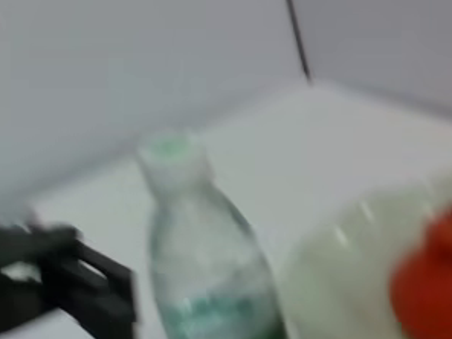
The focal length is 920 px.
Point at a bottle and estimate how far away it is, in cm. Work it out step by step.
Position in the image: (208, 264)
Edges: (164, 324), (275, 292)
Apparent size = √((275 - 164)² + (324 - 292)²) = 116 px
Physical size ≈ 5.7 cm
Distance = focal length · physical size / apparent size = 920 · 5.7 / 116 = 45.2 cm
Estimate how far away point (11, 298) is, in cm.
39.3
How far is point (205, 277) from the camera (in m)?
0.437
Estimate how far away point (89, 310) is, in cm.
38.1
